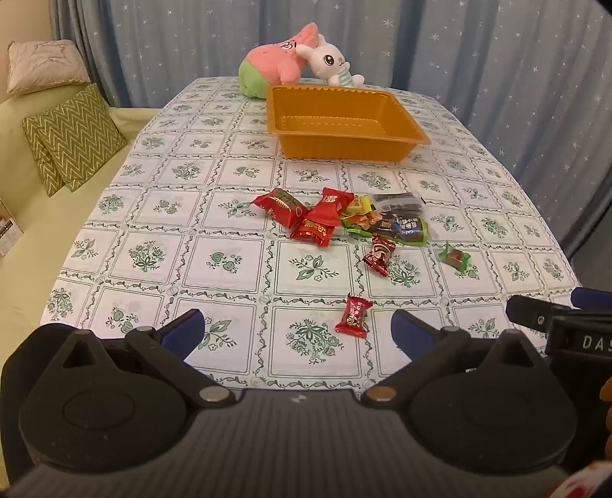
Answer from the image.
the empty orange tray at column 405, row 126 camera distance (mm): 487
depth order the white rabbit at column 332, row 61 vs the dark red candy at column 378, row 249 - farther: white rabbit
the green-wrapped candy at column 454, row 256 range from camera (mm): 325
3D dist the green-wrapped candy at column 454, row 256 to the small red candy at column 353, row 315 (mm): 167
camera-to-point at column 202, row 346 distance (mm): 250
